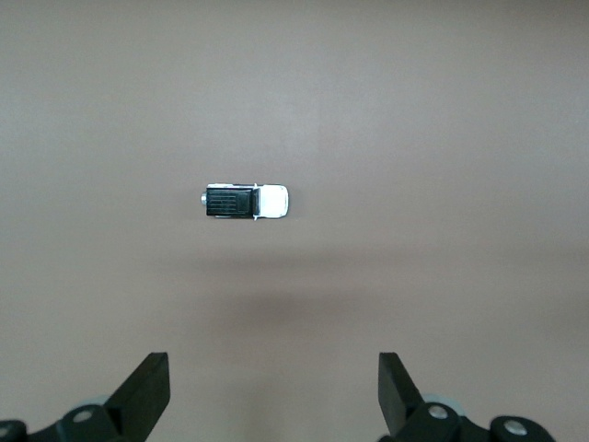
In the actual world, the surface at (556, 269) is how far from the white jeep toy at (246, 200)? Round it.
21 inches
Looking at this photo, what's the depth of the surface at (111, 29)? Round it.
21 inches
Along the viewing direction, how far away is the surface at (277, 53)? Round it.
22 inches
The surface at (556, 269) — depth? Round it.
24 inches
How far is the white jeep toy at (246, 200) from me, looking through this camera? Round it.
21 inches
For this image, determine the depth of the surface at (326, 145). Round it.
22 inches
